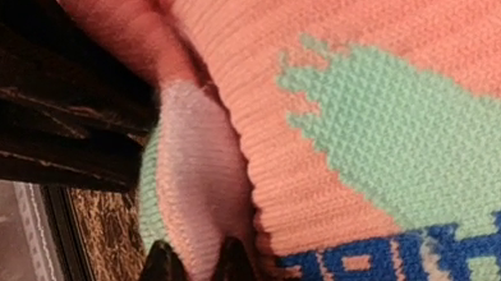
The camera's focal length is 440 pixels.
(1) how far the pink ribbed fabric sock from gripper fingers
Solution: My estimate: 2.1in.
